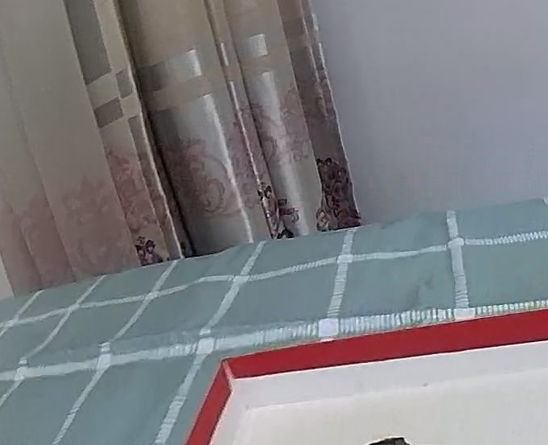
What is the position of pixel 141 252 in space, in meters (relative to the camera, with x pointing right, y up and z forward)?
(-0.191, -0.037, 0.850)

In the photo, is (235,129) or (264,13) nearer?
(235,129)

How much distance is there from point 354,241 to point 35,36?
1.715ft

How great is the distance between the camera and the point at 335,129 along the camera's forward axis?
1.247m

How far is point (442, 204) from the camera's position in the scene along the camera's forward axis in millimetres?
1233

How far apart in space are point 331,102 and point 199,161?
47.4cm

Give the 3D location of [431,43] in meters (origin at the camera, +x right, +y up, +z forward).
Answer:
(0.288, 0.356, 1.114)

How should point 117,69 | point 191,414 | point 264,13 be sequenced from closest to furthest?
point 191,414 → point 117,69 → point 264,13

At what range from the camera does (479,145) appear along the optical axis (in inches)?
45.16

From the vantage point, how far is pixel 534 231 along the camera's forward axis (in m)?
0.449

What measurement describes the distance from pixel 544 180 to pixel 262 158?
0.551 metres

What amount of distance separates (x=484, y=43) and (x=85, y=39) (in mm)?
711

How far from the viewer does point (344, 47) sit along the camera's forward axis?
119.9 centimetres

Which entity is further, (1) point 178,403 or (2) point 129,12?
(2) point 129,12

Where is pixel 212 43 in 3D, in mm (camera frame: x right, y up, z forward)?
(-99, 263, 861)

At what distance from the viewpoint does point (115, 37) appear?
0.787 metres

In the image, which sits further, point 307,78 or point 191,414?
point 307,78

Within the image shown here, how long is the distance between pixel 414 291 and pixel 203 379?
15.7 centimetres

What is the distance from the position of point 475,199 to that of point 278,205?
0.420 meters

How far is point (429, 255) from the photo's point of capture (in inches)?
18.01

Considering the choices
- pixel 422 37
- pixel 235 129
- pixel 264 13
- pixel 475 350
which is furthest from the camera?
pixel 422 37

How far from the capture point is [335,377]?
32.3cm

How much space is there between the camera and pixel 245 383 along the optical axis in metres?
0.336
